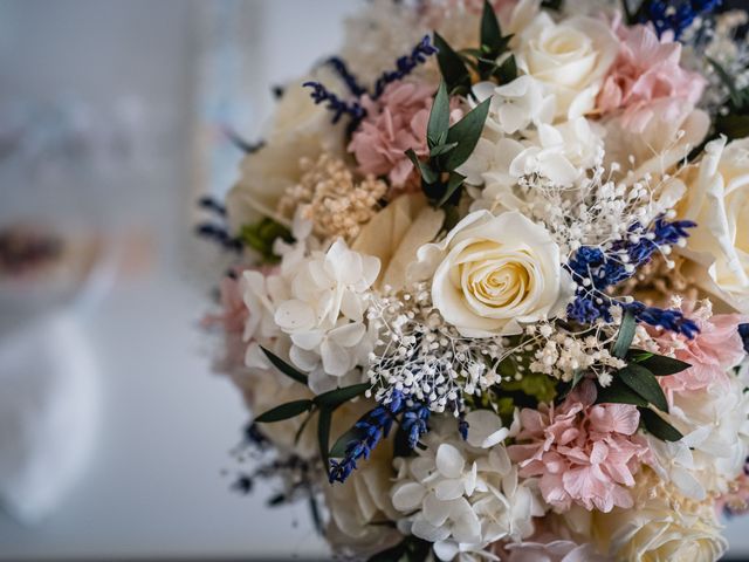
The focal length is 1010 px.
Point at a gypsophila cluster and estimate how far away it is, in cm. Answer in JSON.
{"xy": [591, 206], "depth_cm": 35.4}
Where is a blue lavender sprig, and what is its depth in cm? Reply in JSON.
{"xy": [619, 269], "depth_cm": 34.4}
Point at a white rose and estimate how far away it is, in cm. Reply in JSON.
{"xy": [284, 153], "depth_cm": 42.2}
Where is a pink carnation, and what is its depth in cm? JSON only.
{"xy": [582, 451], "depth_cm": 35.2}
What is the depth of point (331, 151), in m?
0.41
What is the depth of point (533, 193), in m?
0.36
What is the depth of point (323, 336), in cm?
35.7
